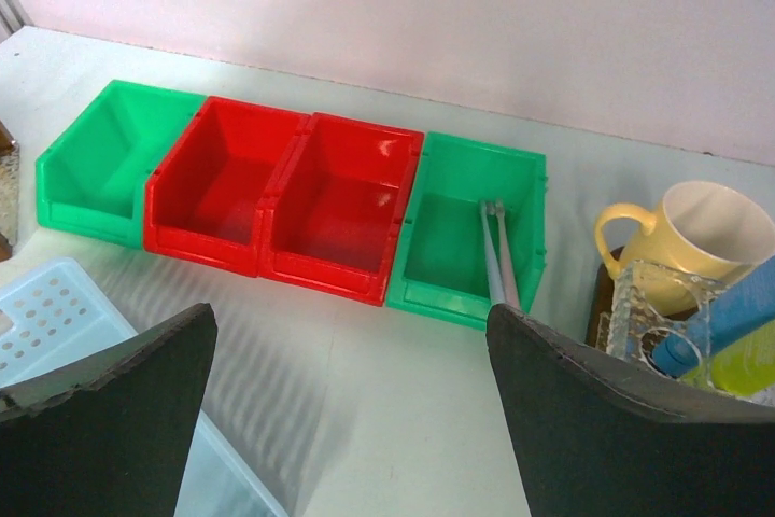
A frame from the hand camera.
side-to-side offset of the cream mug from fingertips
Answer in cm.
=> Right: 29.5 centimetres
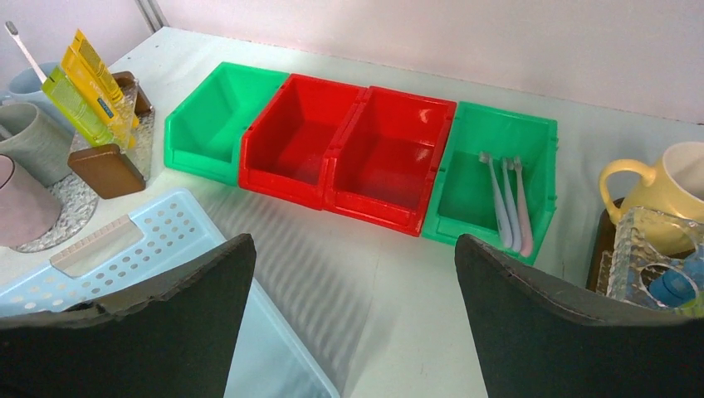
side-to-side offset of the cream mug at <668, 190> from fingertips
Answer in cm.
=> Right: 27.3 centimetres
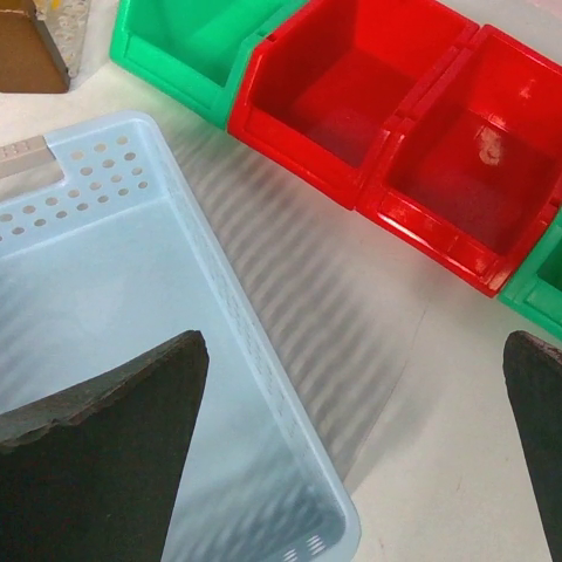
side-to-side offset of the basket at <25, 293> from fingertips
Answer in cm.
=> Left: 22.9 centimetres
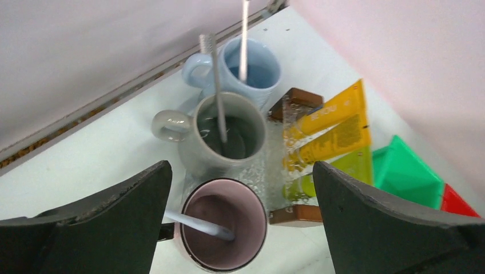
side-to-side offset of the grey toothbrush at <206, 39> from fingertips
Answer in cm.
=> Left: 3.8 centimetres
